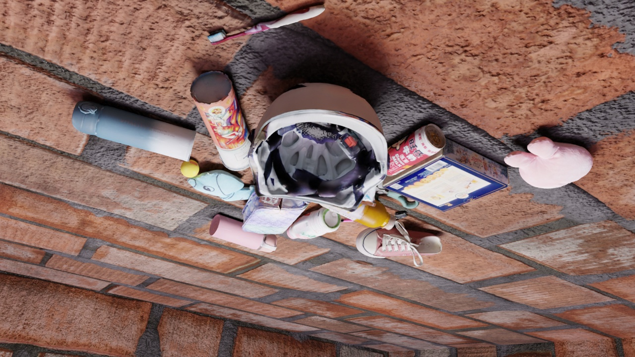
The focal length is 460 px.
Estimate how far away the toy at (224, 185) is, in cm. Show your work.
Edges: (189, 178), (248, 198)
Physical size across the line of sight ~ 14.8 cm
Size in pixels = sqrt((248 - 189)**2 + (198 - 178)**2) = 62 px
Distance from the camera = focal length * physical size / size in pixels = 460 * 14.8 / 62 = 109.8 cm
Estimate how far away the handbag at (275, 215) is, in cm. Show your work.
Edges: (243, 208), (297, 218)
Physical size across the line of sight ~ 13.8 cm
Size in pixels = sqrt((297 - 243)**2 + (218 - 208)**2) = 55 px
Distance from the camera = focal length * physical size / size in pixels = 460 * 13.8 / 55 = 115.4 cm
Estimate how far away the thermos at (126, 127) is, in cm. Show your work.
Edges: (72, 112), (193, 146)
Physical size across the line of sight ~ 24.0 cm
Size in pixels = sqrt((193 - 72)**2 + (146 - 112)**2) = 126 px
Distance from the camera = focal length * physical size / size in pixels = 460 * 24.0 / 126 = 87.6 cm
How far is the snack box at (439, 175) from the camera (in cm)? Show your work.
Edges: (385, 185), (508, 177)
Physical size across the line of sight ~ 25.3 cm
Size in pixels = sqrt((508 - 385)**2 + (185 - 177)**2) = 123 px
Distance from the camera = focal length * physical size / size in pixels = 460 * 25.3 / 123 = 94.6 cm
